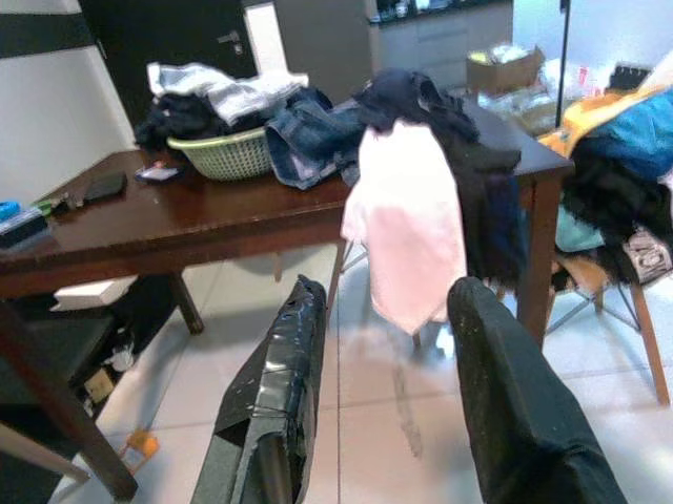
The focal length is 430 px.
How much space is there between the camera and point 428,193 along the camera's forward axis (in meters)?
0.592

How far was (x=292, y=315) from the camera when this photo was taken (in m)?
0.086

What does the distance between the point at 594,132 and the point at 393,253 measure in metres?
0.478

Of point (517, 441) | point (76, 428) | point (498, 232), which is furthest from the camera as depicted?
point (76, 428)

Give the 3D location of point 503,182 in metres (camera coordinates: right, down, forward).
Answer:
(0.230, -0.094, 0.601)

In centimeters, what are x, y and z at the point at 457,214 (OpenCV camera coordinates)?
(16.3, -4.7, 58.9)

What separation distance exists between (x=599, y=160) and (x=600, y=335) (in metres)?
0.623

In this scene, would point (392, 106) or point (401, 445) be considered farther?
point (401, 445)

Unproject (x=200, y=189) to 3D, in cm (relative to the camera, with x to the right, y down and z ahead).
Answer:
(-26.2, -11.2, 80.5)

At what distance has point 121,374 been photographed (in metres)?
1.336

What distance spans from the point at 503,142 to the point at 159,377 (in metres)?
1.203

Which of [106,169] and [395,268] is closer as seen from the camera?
[395,268]

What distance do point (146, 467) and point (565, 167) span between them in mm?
1152

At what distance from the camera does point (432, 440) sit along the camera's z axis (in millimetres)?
1008

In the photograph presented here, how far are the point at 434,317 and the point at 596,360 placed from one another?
740 millimetres

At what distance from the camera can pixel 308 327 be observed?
82 millimetres

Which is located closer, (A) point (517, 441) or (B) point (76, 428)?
(A) point (517, 441)

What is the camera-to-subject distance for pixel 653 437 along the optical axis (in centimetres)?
94.8

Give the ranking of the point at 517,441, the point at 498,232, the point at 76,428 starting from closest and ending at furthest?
the point at 517,441 < the point at 498,232 < the point at 76,428

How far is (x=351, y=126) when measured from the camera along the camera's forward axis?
2.310 ft

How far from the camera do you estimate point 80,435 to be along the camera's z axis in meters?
0.895

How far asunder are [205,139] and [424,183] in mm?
459

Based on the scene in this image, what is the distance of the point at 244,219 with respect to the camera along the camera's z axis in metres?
0.647
